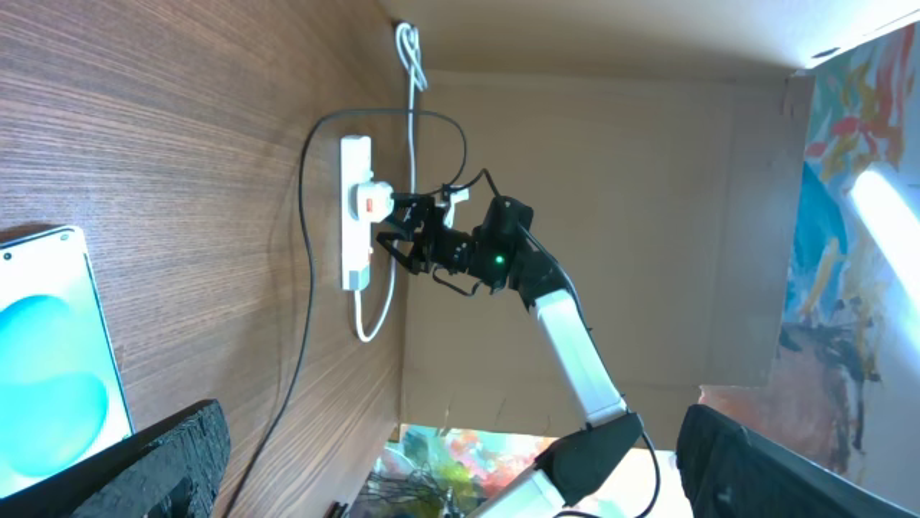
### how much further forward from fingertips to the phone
102 mm

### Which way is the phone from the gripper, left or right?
Left

